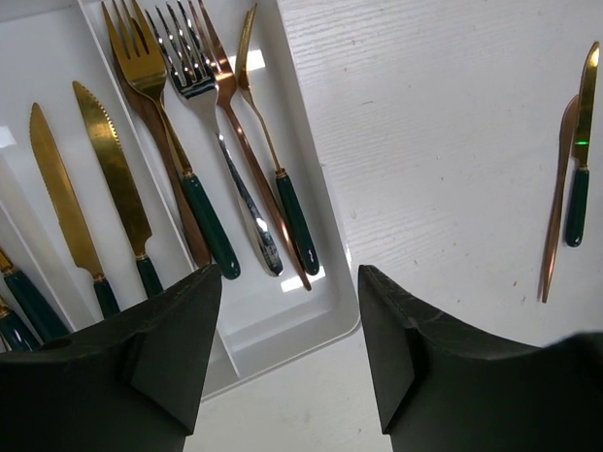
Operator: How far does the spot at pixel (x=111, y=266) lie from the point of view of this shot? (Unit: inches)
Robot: 10.2
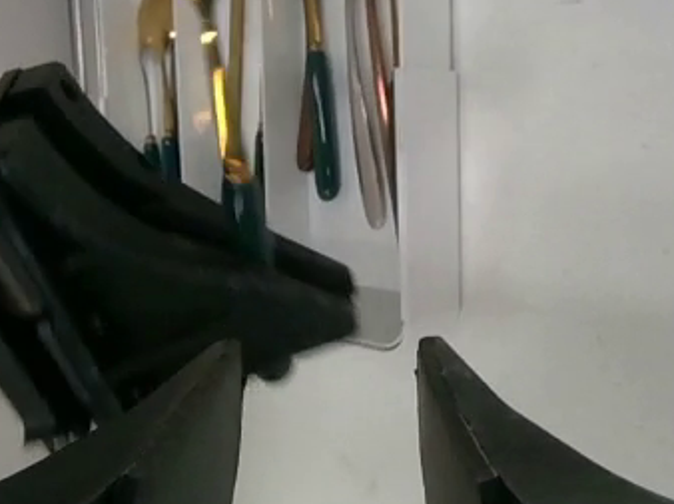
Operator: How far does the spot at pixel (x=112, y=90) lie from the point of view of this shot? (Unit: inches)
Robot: 21.5
